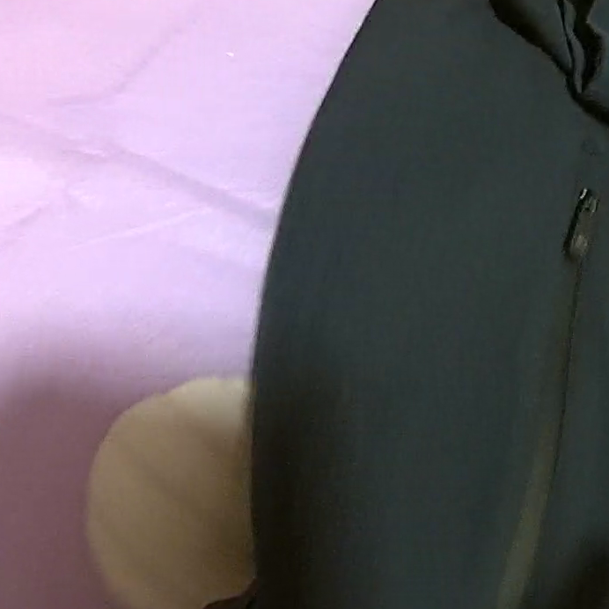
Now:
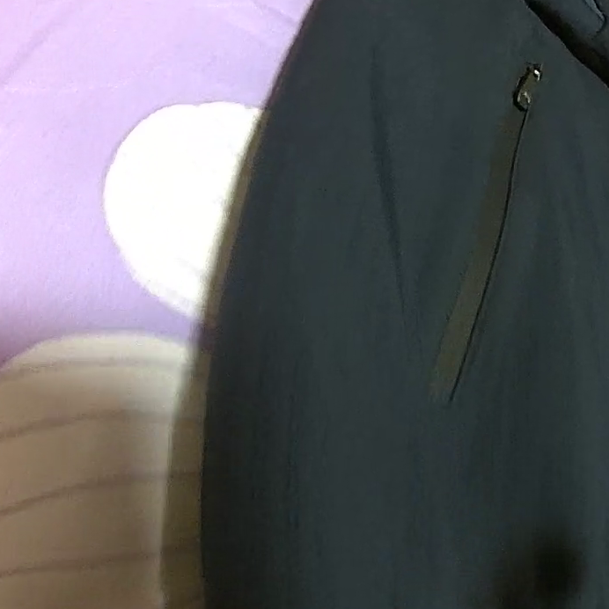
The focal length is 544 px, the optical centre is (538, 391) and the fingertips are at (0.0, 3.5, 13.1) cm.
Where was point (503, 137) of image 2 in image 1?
[555, 312]
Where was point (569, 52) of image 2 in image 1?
out of view
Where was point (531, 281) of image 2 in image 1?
[602, 484]
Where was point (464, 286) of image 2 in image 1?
[526, 519]
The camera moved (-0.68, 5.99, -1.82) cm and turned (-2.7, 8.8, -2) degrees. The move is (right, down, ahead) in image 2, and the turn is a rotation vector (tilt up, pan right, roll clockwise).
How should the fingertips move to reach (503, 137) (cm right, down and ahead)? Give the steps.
Same point in image 1: (555, 312)
Lens distortion: too large to triangulate
Estimated depth ≈ 18.3 cm
Right of the camera ≈ -1.3 cm
Down from the camera ≈ -9.3 cm
From the fingertips = (right, down, depth) − fingertips = (-1.3, -9.3, 18.3) − (0.0, 3.5, 13.1) = (-1.3, -12.8, 5.2) cm
Is that point where the fingertips would close? no
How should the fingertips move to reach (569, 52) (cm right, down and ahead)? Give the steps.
Same point in image 1: out of view, so can't triangulate
Estimated depth ≈ 25.5 cm
Right of the camera ≈ 1.7 cm
Down from the camera ≈ -18.5 cm
From the fingertips = (right, down, depth) − fingertips = (1.7, -18.5, 25.5) − (0.0, 3.5, 13.1) = (1.7, -22.0, 12.4) cm
Is that point where the fingertips would close? no
